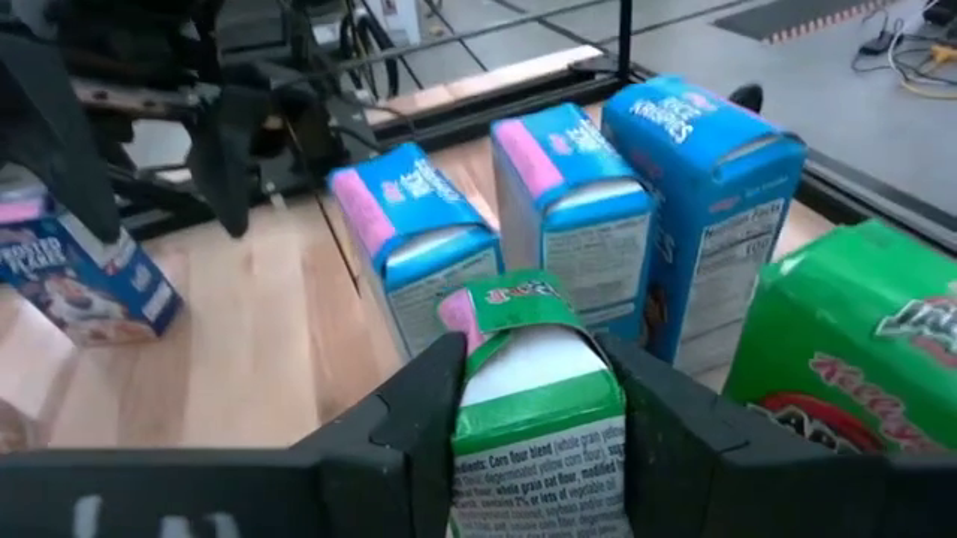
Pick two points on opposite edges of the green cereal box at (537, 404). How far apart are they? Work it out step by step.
Actual size ≈ 2.7 cm
Opposite edges: (459, 406), (623, 402)
Apparent size = √((623 - 459)² + (406 - 402)²) = 164 px
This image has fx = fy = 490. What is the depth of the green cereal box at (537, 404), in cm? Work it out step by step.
Depth = focal length · actual size / apparent size = 490 · 2.7 / 164 = 8.1 cm
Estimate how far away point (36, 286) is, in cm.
34.1
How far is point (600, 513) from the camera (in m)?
0.083
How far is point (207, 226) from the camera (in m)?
0.499
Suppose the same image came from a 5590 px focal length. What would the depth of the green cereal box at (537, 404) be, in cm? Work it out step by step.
Depth = focal length · actual size / apparent size = 5590 · 2.7 / 164 = 92.0 cm
